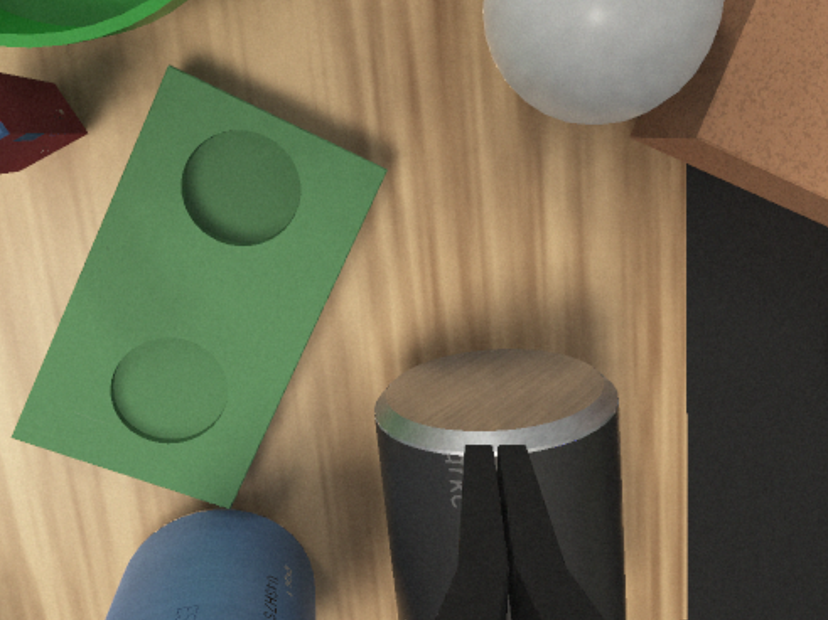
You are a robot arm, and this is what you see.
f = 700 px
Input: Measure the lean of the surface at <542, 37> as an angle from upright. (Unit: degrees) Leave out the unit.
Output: 39
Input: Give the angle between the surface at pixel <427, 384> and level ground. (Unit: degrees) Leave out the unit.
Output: 90
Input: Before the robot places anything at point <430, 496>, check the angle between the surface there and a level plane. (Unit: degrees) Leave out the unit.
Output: 44
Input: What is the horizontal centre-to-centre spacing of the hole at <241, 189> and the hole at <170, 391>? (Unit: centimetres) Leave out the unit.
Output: 7
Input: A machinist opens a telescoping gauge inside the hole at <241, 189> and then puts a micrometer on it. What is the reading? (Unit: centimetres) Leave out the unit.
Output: 3
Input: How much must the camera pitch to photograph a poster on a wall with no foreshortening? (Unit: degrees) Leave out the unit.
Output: 73
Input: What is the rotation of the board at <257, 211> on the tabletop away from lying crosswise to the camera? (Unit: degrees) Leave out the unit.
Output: 64
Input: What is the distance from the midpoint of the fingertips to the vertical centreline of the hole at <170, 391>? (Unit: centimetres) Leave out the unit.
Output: 8
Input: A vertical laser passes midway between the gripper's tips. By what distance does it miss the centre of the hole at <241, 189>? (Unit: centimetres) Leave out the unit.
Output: 6
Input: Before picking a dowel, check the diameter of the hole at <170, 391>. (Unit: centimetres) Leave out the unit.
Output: 3
